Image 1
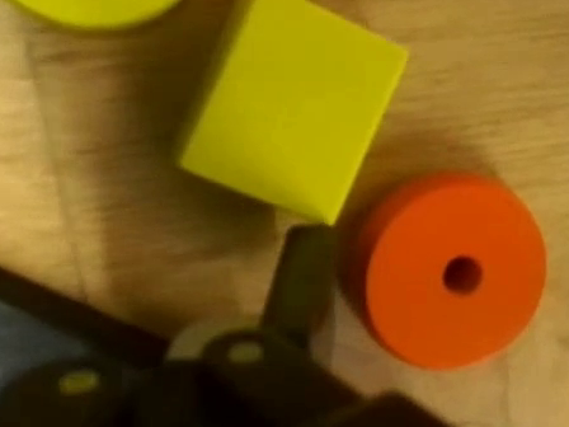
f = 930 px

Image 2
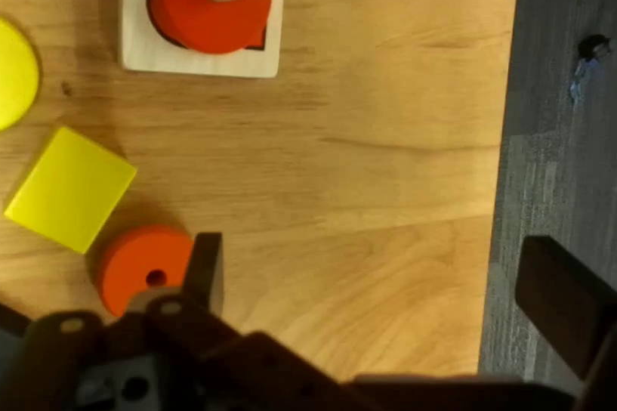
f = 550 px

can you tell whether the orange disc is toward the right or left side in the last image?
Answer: left
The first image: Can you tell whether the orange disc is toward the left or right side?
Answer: right
